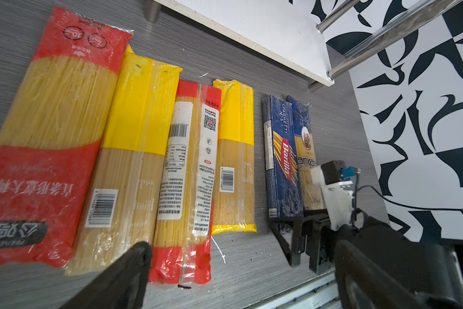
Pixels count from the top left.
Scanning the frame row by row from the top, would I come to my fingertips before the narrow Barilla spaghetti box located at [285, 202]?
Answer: No.
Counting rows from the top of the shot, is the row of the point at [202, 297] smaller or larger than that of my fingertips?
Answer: The row number is larger for the point at [202, 297].
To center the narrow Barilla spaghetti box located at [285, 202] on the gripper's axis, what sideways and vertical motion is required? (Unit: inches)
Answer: The gripper should go 3.6 inches to the right and 6.3 inches down.
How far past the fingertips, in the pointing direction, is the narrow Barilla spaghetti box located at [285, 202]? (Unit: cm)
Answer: It's 21.1 centimeters.
